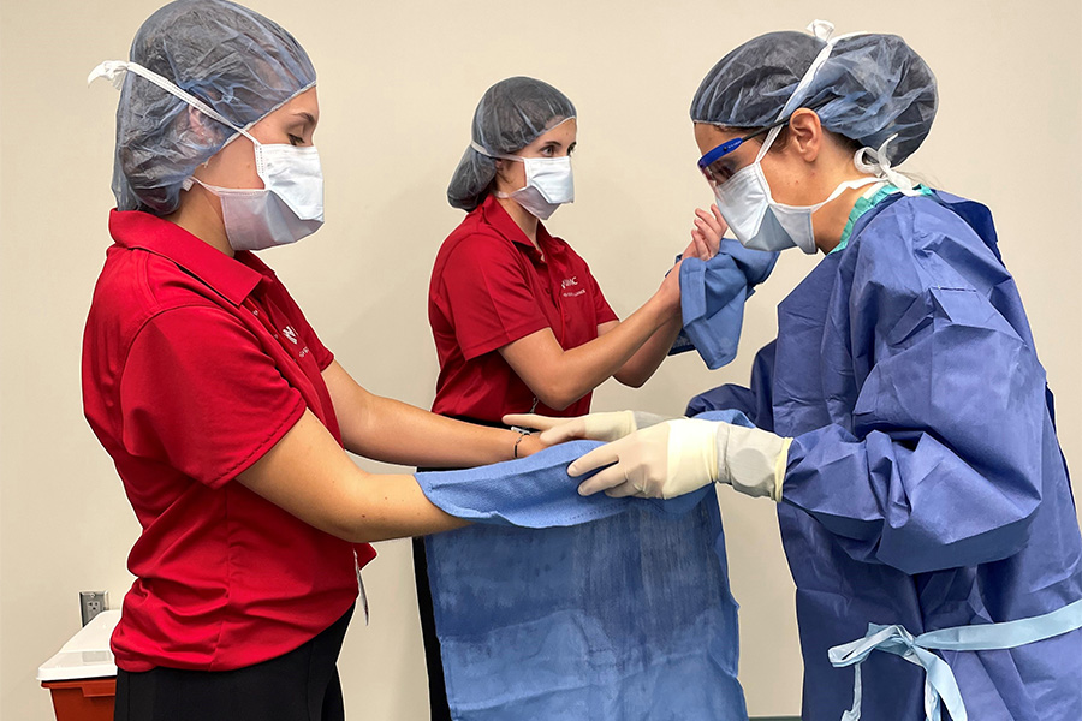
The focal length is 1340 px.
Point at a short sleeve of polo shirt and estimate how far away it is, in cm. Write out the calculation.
Pixel: (203, 395)
Opposite edges: (134, 340), (268, 448)
Apparent size = √((268 − 134)² + (448 − 340)²) = 172 px
Actual size ≈ 17.9 cm
Distance = focal length × actual size ÷ apparent size = 1340 × 17.9 ÷ 172 = 139.5 cm
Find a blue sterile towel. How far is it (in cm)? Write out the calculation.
Pixel: (719, 299)
Opposite edges: (699, 353), (742, 245)
Apparent size = √((742 − 699)² + (353 − 245)²) = 116 px
Actual size ≈ 17.1 cm
Distance = focal length × actual size ÷ apparent size = 1340 × 17.1 ÷ 116 = 197.5 cm
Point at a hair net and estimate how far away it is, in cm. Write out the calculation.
Pixel: (836, 90)
Opposite edges: (703, 78), (934, 95)
Apparent size = √((934 − 703)² + (95 − 78)²) = 232 px
Actual size ≈ 27.4 cm
Distance = focal length × actual size ÷ apparent size = 1340 × 27.4 ÷ 232 = 158.3 cm
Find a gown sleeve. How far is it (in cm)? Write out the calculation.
Pixel: (927, 403)
Opposite edges: (920, 572), (927, 201)
Apparent size = √((927 − 920)² + (572 − 201)²) = 371 px
Actual size ≈ 37.9 cm
Distance = focal length × actual size ÷ apparent size = 1340 × 37.9 ÷ 371 = 136.9 cm
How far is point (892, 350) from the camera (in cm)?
140.9
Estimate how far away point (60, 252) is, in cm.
249.3
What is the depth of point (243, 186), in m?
1.530
